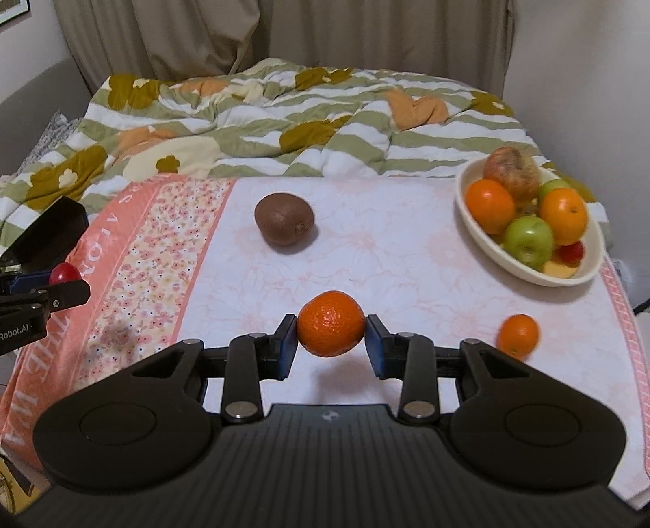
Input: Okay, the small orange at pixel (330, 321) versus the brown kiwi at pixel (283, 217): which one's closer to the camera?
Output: The small orange
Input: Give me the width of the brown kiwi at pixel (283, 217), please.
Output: 5.1 centimetres
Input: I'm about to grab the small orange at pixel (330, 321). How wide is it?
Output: 3.1 centimetres
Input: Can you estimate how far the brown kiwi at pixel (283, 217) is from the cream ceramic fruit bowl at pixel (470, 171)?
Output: 22.2 centimetres
